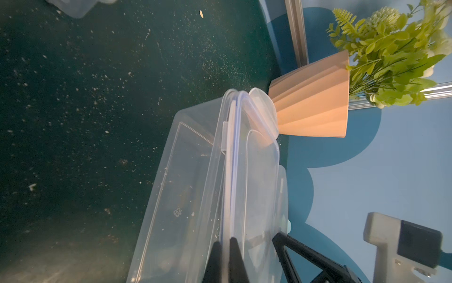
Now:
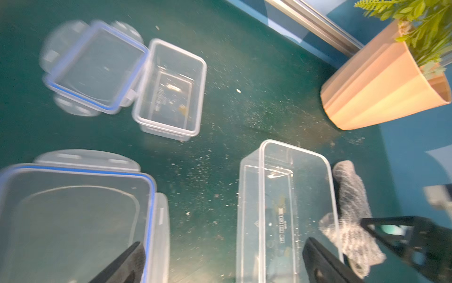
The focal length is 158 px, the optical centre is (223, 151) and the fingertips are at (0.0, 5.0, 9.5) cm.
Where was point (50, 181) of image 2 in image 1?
out of view
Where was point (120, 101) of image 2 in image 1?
out of view
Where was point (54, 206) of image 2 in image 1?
out of view
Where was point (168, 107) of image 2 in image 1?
out of view
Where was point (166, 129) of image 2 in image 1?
out of view
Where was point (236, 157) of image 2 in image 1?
[173, 107]
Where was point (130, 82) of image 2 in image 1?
out of view
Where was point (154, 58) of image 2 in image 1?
out of view
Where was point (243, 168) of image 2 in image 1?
[176, 125]
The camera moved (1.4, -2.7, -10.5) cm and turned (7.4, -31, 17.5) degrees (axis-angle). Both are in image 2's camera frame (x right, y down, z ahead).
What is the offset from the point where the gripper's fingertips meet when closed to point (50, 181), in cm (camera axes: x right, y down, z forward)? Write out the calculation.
Match in image 1: out of view, so can't triangulate
Depth ≈ 18.4 cm
Right of the camera ≈ -20.3 cm
Down from the camera ≈ 3.2 cm
From the fingertips = (right, down, depth) - fingertips = (-20.3, 3.2, 18.4) - (0.0, 5.0, 9.5) = (-20.3, -1.8, 8.9) cm
Between the fingers? no
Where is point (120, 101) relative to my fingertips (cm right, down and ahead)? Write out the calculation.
Match in image 1: out of view, so can't triangulate
Depth ≈ 23.0 cm
Right of the camera ≈ -15.0 cm
Down from the camera ≈ -6.9 cm
From the fingertips = (right, down, depth) - fingertips = (-15.0, -6.9, 23.0) - (0.0, 5.0, 9.5) = (-15.0, -11.9, 13.5) cm
Between the fingers? no
